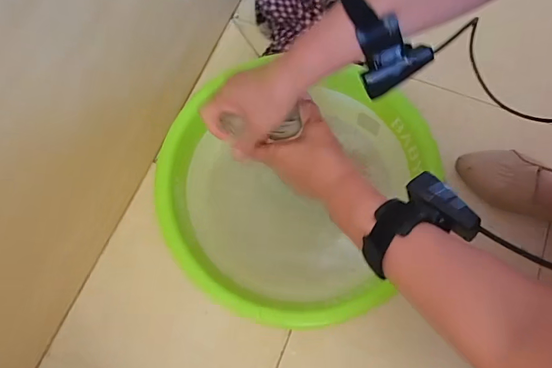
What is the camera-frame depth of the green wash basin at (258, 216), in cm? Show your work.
Edges: (154, 177), (443, 177)
Real span across the line of sight ≈ 39.7 cm
Span in pixels = 443 − 154 = 289 px
Focal length ≈ 380 px
Distance from the camera = focal length × real span / span in pixels = 380 × 39.7 / 289 = 52.2 cm
